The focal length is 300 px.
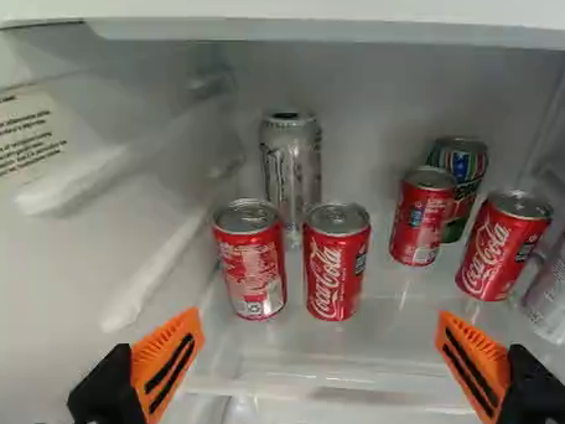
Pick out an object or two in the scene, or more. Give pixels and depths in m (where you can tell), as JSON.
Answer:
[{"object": "clear shelf", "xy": [332, 372]}, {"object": "green can", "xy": [460, 180], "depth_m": 0.311}, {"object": "tall silver can", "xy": [291, 165], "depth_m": 0.301}]

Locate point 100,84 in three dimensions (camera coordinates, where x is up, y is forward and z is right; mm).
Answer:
(69, 188, -99)

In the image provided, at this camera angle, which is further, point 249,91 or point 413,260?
point 249,91

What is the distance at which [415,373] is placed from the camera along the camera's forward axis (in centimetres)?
21.8

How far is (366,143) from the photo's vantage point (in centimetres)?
37.6

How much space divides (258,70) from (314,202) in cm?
16.3

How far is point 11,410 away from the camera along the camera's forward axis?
13.3cm

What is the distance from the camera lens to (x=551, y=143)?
0.320m

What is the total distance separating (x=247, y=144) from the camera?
402 millimetres

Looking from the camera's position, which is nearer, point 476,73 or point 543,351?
point 543,351

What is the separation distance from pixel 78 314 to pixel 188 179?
14.5 centimetres

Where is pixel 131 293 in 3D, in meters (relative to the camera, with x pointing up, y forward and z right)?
(-0.056, 0.208, -0.101)

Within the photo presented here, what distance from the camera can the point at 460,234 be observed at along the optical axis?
35.5 centimetres

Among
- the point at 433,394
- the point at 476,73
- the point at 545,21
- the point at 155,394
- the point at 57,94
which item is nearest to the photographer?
the point at 545,21

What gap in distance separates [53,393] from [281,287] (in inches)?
6.62

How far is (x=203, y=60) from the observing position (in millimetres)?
309

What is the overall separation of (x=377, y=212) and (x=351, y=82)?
0.166 metres

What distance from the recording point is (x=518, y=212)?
0.762ft
